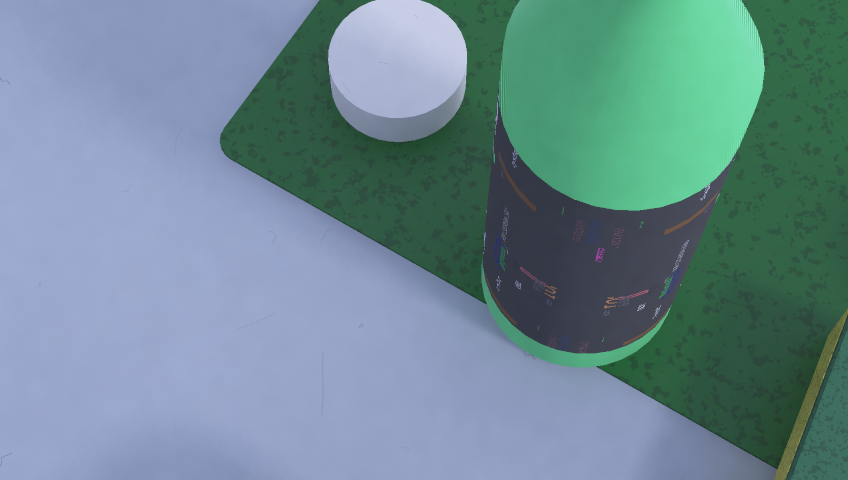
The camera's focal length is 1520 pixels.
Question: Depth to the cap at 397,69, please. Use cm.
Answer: 55.7

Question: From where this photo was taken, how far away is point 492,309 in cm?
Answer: 53.5

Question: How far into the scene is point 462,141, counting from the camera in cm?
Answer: 56.7

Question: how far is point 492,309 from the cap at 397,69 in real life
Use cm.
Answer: 9.6

